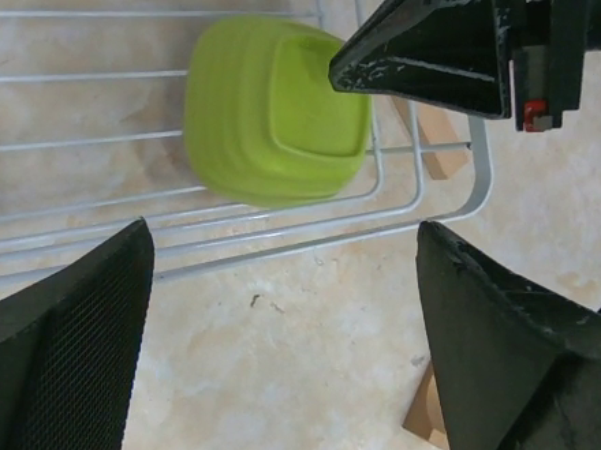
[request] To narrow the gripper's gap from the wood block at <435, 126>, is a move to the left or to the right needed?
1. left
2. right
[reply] 2
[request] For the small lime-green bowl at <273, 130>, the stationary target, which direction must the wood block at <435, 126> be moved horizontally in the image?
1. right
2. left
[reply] 2
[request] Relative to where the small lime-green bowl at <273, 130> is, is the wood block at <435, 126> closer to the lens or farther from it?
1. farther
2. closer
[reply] 1
